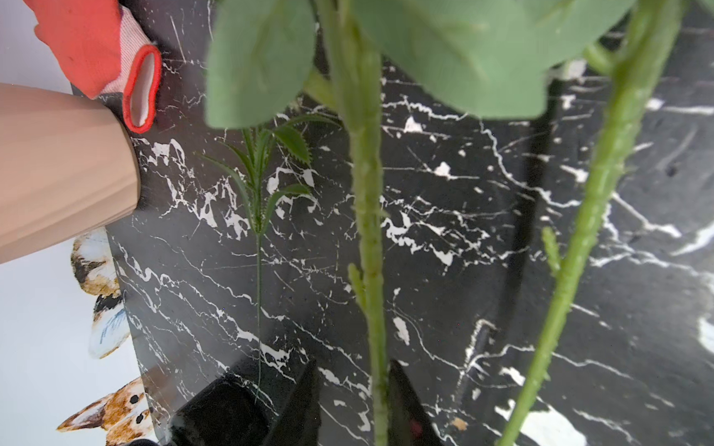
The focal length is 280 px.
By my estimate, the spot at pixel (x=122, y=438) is 0.486 m from the camera.
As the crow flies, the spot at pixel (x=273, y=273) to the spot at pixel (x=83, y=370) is 0.437 m.
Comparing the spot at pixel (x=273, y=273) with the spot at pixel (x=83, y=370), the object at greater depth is the spot at pixel (x=83, y=370).
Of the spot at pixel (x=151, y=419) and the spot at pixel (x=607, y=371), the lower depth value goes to the spot at pixel (x=607, y=371).
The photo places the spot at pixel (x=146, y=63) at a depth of 0.190 m.
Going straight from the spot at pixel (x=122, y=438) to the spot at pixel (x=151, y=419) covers 0.064 m.
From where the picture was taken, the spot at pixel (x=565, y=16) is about 0.061 m away.
